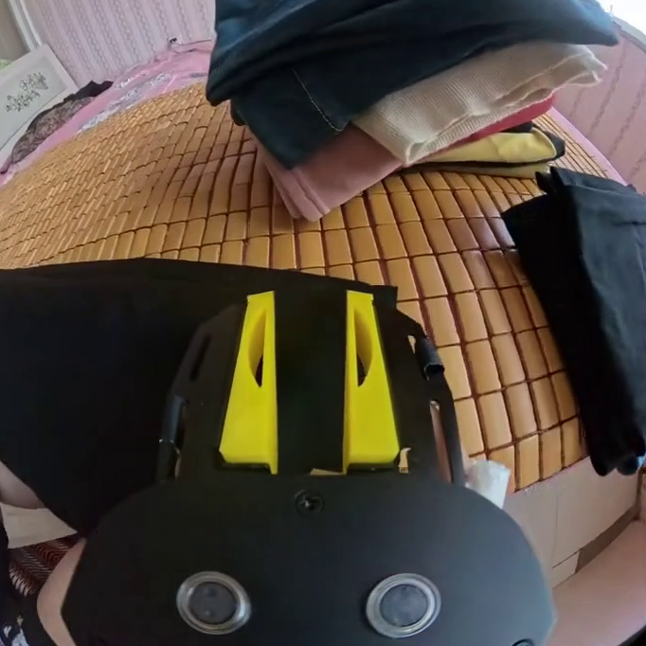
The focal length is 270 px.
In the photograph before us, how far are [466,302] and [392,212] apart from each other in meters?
0.131

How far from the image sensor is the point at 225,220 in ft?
0.972

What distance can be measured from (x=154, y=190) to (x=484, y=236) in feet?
1.552

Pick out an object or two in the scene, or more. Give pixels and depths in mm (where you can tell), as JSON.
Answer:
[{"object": "mat", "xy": [168, 199], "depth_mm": 321}, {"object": "pants", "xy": [73, 360]}, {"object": "folded black garment", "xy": [613, 304]}]

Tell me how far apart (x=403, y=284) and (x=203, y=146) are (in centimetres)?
41.9

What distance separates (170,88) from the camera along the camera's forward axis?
0.561 m

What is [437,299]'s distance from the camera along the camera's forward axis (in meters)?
0.241

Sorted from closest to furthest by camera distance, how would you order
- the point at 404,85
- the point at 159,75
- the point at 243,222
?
1. the point at 404,85
2. the point at 243,222
3. the point at 159,75

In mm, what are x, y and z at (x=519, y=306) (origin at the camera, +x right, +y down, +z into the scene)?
(202, -12, 231)

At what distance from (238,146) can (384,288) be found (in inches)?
13.55

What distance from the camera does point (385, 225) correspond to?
10.90 inches

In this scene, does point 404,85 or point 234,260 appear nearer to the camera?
point 404,85

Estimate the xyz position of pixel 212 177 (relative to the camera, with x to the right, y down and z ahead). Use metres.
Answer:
(-0.162, -0.210, 0.330)

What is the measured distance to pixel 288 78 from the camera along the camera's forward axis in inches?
5.87

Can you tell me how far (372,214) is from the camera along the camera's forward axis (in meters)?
0.285

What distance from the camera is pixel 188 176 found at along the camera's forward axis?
33.9 centimetres

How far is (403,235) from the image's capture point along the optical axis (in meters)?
0.271

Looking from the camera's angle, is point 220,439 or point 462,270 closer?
point 220,439
